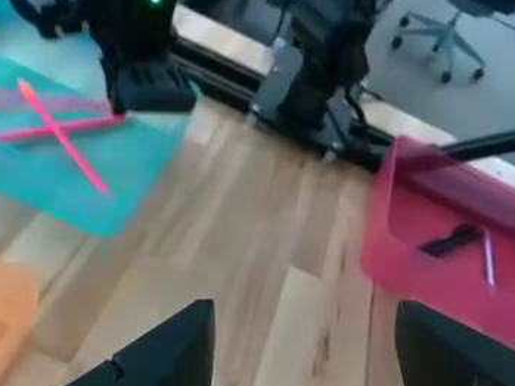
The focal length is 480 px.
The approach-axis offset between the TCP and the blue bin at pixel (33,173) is 11.0 in.
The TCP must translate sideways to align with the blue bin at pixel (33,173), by 7.9 in to the left.
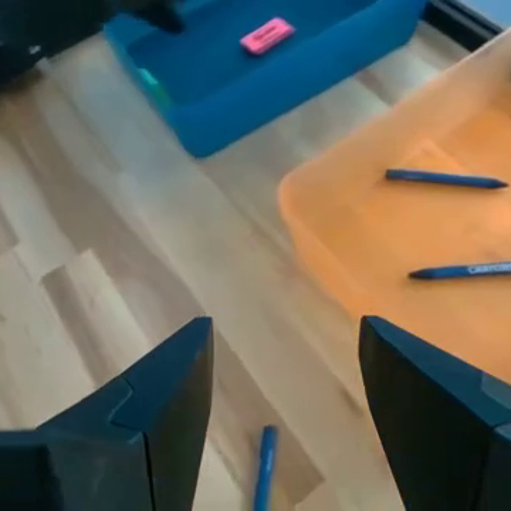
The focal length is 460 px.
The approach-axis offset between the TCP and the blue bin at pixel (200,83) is 14.1 in.
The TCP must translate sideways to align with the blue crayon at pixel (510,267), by 6.5 in to the right.
